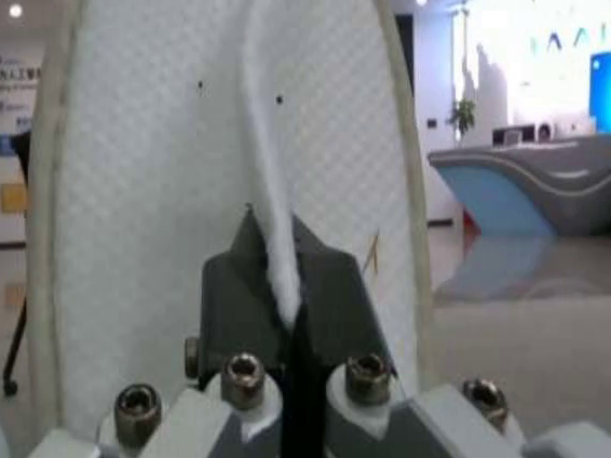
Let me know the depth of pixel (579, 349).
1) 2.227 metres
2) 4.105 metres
1

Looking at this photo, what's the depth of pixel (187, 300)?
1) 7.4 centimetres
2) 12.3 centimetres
2

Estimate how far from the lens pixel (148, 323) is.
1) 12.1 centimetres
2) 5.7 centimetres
1

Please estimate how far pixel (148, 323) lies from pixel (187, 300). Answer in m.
0.010 metres

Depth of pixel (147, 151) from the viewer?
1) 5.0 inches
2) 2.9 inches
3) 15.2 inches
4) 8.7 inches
1

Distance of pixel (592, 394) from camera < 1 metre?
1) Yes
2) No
2

